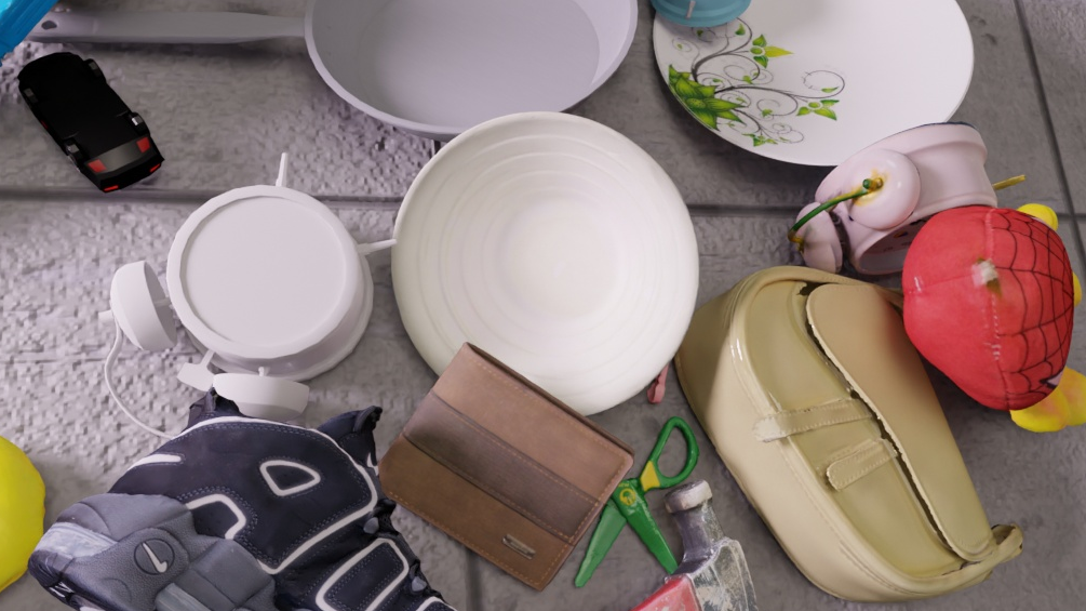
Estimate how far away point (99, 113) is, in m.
0.537
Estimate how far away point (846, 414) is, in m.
0.585
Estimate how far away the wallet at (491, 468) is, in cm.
56.4
